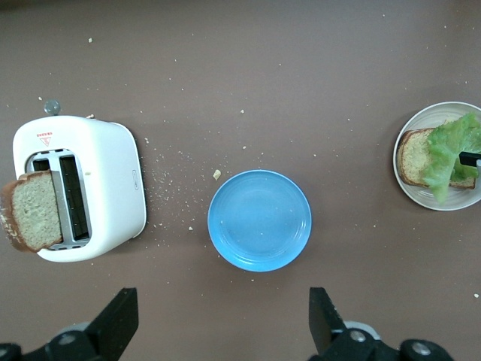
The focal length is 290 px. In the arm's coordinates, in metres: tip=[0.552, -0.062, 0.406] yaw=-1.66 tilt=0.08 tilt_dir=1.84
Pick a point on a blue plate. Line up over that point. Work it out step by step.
Blue plate: pixel (259, 221)
Where the gripper would land: (253, 191)
Error right in the image ≈ 0.011 m
Error up in the image ≈ -0.059 m
Image right, in the arm's axes = (cos(yaw), sin(yaw)) = (cos(-1.66), sin(-1.66)) = (-0.089, -0.996)
Image up, in the arm's axes = (-sin(yaw), cos(yaw)) = (0.996, -0.089)
Move = error right × image right + error up × image up = 0.011 × (-0.089, -0.996) + (-0.059) × (0.996, -0.089) = (-0.060, -0.006) m
Goal = tip + move = (0.552, -0.062) + (-0.060, -0.006) = (0.492, -0.068) m
Distance to move = √((-0.060)² + (-0.006)²) = 0.060 m
Lined up to begin with (within 0.02 m)? 0.060 ≥ 0.02, so no
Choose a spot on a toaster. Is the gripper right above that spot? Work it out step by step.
Toaster: pixel (89, 154)
Where the gripper would land: (253, 191)
Error right in the image ≈ -0.231 m
Error up in the image ≈ 0.080 m
Image right, in the arm's axes = (cos(yaw), sin(yaw)) = (cos(-1.66), sin(-1.66)) = (-0.089, -0.996)
Image up, in the arm's axes = (-sin(yaw), cos(yaw)) = (0.996, -0.089)
Move = error right × image right + error up × image up = -0.231 × (-0.089, -0.996) + 0.080 × (0.996, -0.089) = (0.100, 0.223) m
Goal = tip + move = (0.552, -0.062) + (0.100, 0.223) = (0.652, 0.161) m
Distance to move = √(0.100² + 0.223²) = 0.244 m
Lined up (within 0.02 m)? 0.244 ≥ 0.02, so no
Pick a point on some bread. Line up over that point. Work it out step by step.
Bread: pixel (28, 210)
Where the gripper would land: (253, 191)
Error right in the image ≈ -0.291 m
Error up in the image ≈ 0.007 m (as if seen from straight overhead; perspective puts the point's pixel below the landing spot)
Image right, in the arm's axes = (cos(yaw), sin(yaw)) = (cos(-1.66), sin(-1.66)) = (-0.089, -0.996)
Image up, in the arm's axes = (-sin(yaw), cos(yaw)) = (0.996, -0.089)
Move = error right × image right + error up × image up = -0.291 × (-0.089, -0.996) + 0.007 × (0.996, -0.089) = (0.033, 0.289) m
Goal = tip + move = (0.552, -0.062) + (0.033, 0.289) = (0.585, 0.227) m
Distance to move = √(0.033² + 0.289²) = 0.291 m
Lined up to begin with (within 0.02 m)? 0.291 ≥ 0.02, so no
